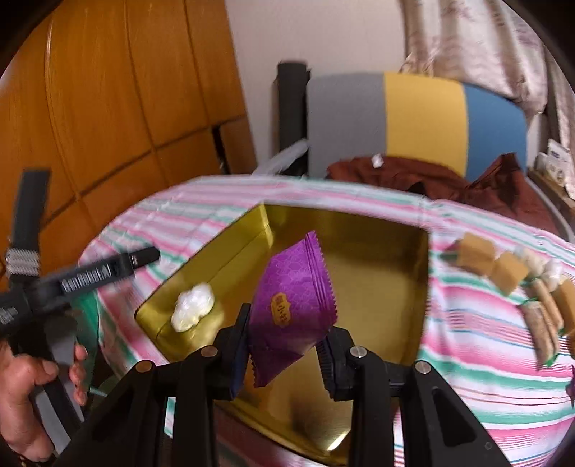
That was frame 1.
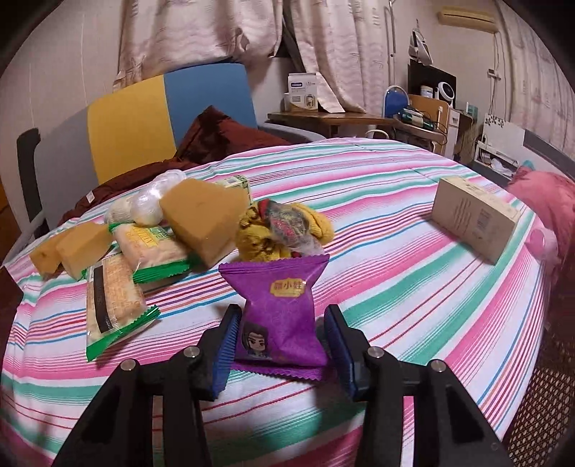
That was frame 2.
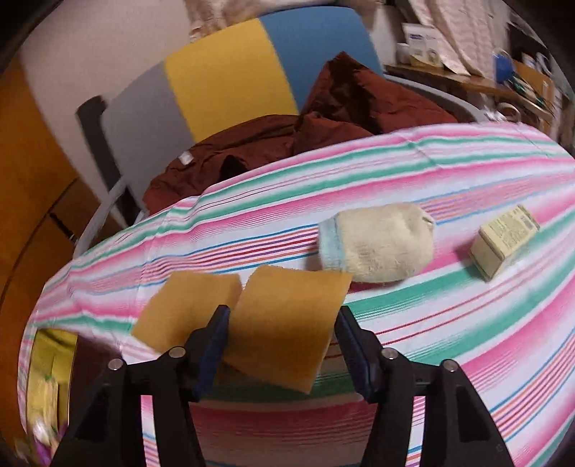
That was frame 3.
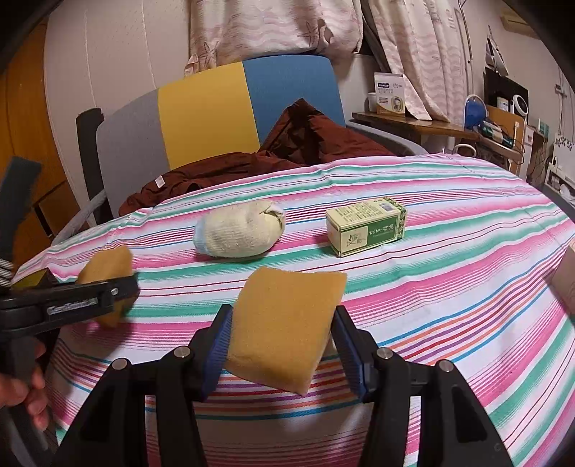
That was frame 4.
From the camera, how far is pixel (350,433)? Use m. 0.076 metres
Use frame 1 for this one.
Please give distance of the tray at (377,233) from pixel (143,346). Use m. 0.353 metres
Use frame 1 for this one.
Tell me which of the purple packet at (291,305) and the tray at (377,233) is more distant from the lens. the tray
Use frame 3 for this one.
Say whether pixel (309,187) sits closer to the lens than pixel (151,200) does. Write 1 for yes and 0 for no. 1
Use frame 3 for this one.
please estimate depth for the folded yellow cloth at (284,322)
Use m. 0.098 metres
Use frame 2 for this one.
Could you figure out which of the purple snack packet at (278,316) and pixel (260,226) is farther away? pixel (260,226)
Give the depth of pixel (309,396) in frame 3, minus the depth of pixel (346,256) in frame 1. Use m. -0.198 metres
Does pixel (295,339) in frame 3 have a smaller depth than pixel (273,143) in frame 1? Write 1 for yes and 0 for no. 1
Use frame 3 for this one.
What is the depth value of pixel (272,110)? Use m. 0.635 metres
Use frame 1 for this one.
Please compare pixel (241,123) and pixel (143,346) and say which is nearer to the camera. pixel (143,346)
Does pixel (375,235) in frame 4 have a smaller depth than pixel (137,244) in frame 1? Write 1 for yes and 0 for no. 1
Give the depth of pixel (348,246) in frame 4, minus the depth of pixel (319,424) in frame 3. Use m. 0.086 metres
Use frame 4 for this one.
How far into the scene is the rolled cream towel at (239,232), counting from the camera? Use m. 0.171 metres
